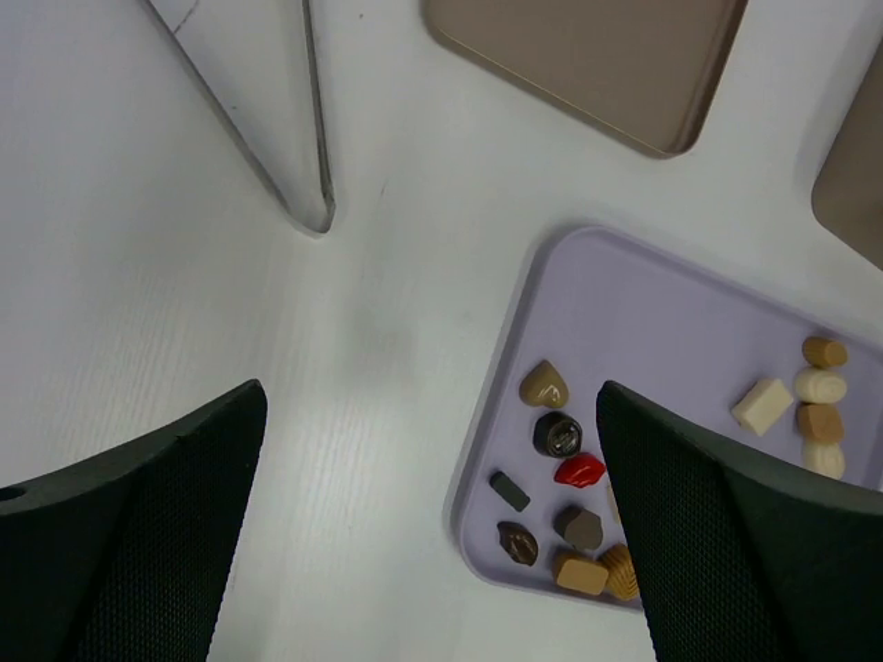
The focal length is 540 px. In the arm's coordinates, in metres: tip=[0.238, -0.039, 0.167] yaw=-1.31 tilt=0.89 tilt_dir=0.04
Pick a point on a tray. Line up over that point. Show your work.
Tray: pixel (611, 309)
Spot straight below the gripper: (360, 362)
Error right in the picture ~ 0.154 m
Error up in the picture ~ 0.030 m
Picture right, in the arm's axes = (cos(yaw), sin(yaw)) = (cos(-1.31), sin(-1.31)) = (0.258, -0.966)
Picture up, in the arm's axes = (-sin(yaw), cos(yaw)) = (0.966, 0.258)
Move = error right * picture right + error up * picture up = 0.154 * (0.258, -0.966) + 0.030 * (0.966, 0.258) = (0.069, -0.141) m
New position = tip + move = (0.238, -0.039) + (0.069, -0.141) = (0.307, -0.180) m
Distance to move = sqrt(0.069**2 + (-0.141)**2) = 0.157 m
Already lined up (within 0.02 m)? 0.157 >= 0.02, so no
